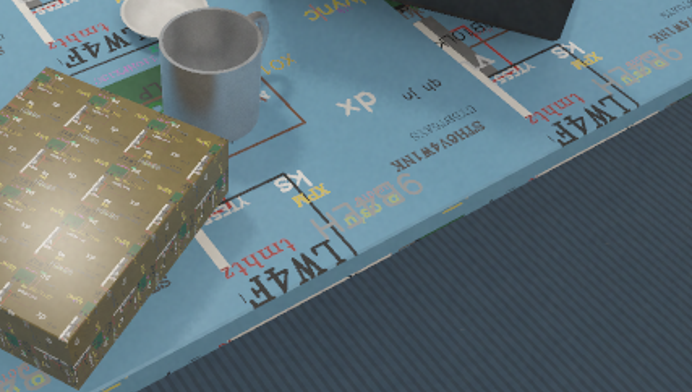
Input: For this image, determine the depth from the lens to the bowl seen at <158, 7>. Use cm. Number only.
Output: 89.8
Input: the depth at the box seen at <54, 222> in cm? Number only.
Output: 64.1
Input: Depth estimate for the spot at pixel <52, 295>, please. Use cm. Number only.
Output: 60.1
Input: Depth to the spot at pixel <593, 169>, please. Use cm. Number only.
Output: 209.4
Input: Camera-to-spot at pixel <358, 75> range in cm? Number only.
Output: 86.4
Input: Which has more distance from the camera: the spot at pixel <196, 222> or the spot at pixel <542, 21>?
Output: spot at pixel <542, 21>
